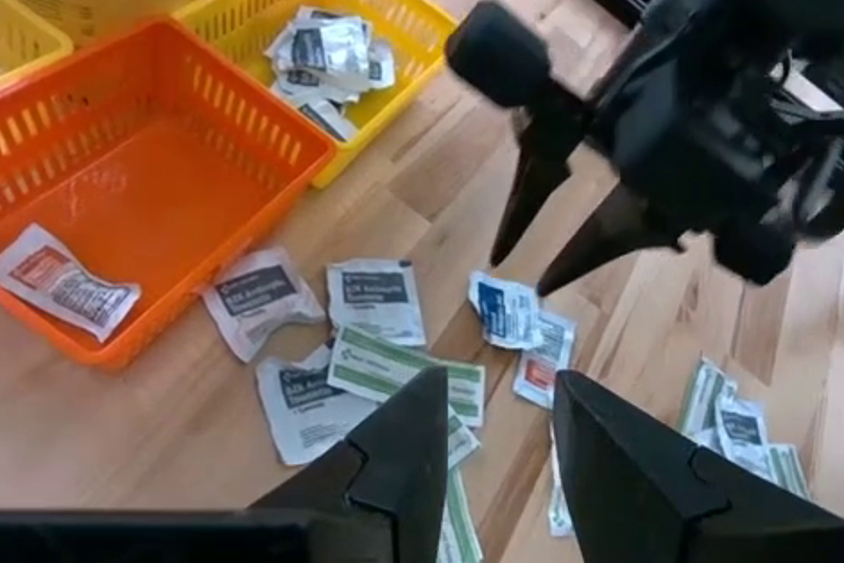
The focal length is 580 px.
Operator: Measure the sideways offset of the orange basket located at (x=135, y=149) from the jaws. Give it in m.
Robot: 0.179 meters to the left
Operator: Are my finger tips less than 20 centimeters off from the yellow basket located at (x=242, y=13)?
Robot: no
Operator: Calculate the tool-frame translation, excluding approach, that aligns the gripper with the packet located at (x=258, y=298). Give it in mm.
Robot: 109 millimeters to the left and 43 millimeters down
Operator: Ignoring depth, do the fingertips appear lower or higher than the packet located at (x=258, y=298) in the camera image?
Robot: lower
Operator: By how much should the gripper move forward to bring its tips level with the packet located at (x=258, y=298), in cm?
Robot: 18.3 centimeters
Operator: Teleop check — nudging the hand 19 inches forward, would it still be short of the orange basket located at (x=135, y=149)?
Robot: no
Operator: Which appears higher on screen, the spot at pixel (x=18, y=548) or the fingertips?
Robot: the fingertips
